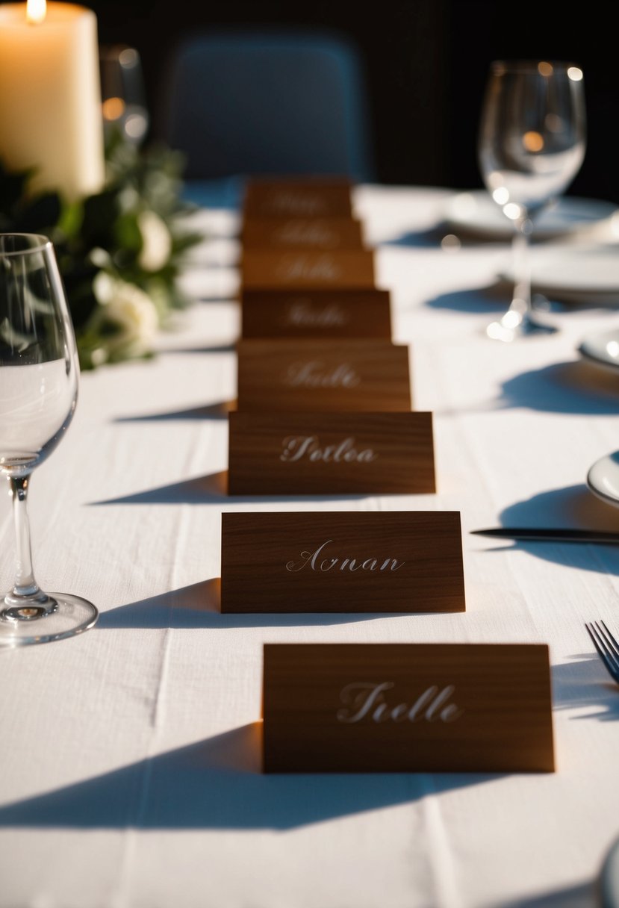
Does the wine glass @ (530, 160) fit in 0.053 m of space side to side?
No.

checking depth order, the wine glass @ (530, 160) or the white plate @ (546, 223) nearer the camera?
wine glass

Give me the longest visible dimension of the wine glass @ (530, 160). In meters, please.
0.22

